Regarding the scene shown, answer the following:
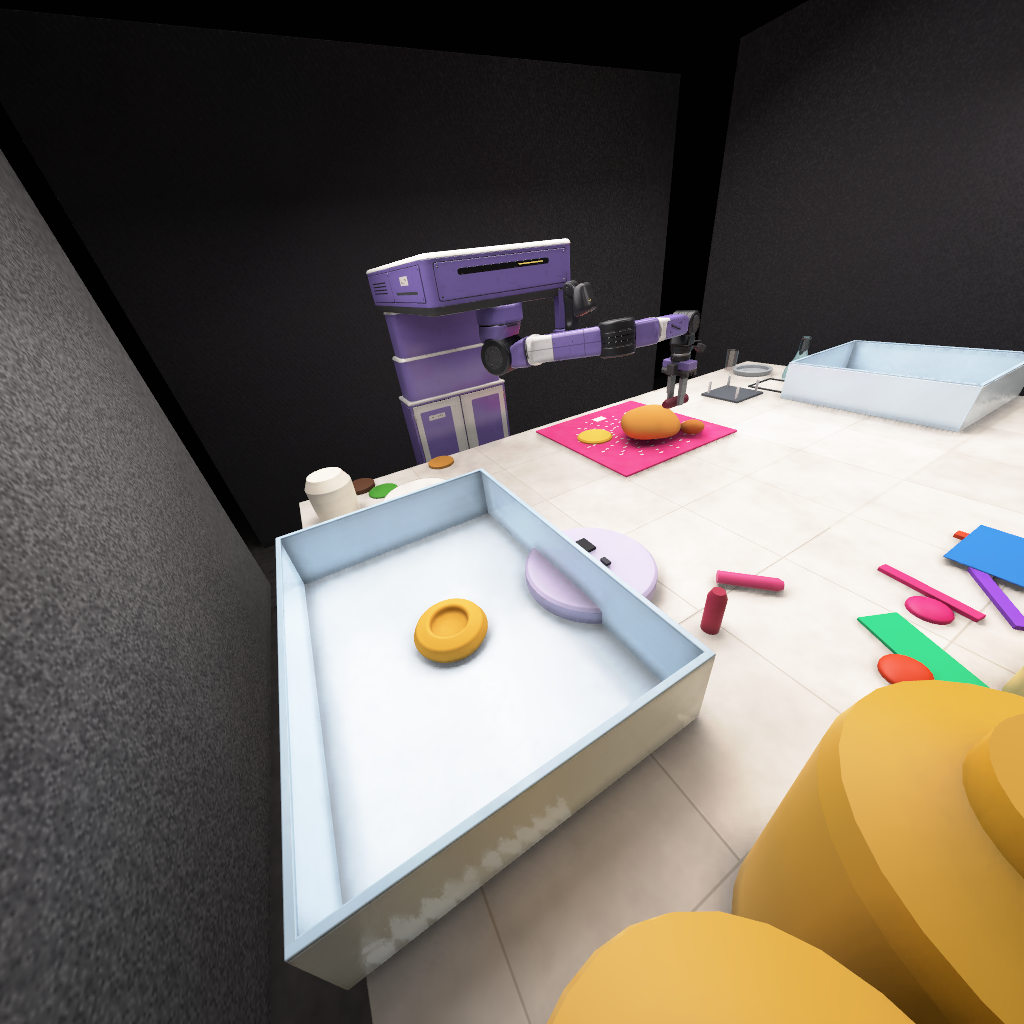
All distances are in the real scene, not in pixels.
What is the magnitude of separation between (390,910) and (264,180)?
8.968 feet

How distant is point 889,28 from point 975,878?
10.721 feet

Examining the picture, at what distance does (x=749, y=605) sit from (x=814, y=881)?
62.1 cm

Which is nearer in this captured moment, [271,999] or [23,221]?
[271,999]

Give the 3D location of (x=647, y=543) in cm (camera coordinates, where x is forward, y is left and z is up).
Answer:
(103.2, -36.9, -8.6)

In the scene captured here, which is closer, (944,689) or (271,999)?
(944,689)

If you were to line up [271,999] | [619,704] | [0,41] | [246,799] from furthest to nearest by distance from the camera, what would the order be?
[0,41]
[246,799]
[271,999]
[619,704]

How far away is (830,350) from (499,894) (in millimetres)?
2437

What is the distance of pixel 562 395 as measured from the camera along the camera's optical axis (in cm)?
325.3

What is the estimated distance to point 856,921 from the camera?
0.239 meters

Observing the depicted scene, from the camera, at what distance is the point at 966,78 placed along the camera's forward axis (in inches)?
64.33

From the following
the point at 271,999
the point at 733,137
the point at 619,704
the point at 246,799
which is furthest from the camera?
the point at 733,137

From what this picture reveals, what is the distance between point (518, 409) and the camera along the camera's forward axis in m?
3.101

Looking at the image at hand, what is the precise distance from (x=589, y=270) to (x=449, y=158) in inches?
47.26

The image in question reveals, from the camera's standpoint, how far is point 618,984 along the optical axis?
194mm

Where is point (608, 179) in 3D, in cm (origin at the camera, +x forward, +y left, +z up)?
(266.2, -67.8, 233.7)

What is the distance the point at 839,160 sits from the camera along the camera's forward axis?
6.731 feet

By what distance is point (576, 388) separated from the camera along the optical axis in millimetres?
3293

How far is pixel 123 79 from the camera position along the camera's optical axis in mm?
1543

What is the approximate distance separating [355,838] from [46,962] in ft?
1.473

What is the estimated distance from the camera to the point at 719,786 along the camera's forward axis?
0.555 m

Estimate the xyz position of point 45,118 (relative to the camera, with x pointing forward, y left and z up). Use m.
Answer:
(1.495, 1.841, 1.553)

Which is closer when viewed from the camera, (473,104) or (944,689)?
(944,689)
